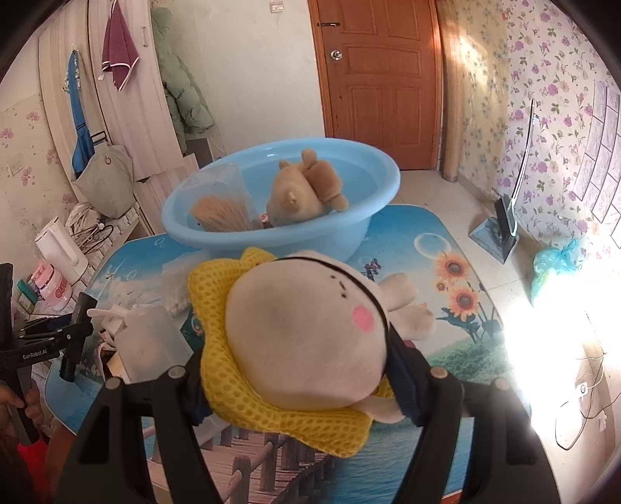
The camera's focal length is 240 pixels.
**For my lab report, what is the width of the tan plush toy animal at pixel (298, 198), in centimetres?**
4.4 centimetres.

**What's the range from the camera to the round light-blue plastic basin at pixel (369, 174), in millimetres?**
256 millimetres.

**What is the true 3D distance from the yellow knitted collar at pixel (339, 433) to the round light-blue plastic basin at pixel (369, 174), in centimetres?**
25.5 centimetres.

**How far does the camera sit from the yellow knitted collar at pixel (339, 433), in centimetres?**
7.3 centimetres.

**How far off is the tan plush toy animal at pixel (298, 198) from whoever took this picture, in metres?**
0.134 metres.

